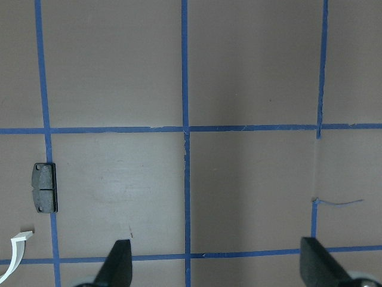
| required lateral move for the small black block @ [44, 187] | Left |
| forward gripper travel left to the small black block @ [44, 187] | 0.315 meters |
